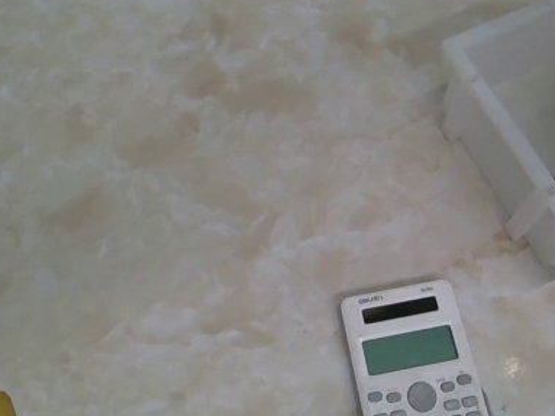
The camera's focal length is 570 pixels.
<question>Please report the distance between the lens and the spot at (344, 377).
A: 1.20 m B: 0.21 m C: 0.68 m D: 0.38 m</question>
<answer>D</answer>
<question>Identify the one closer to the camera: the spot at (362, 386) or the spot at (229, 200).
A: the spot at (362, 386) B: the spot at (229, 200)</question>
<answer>A</answer>
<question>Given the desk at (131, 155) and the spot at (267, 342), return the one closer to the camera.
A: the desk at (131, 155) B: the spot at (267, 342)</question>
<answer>B</answer>
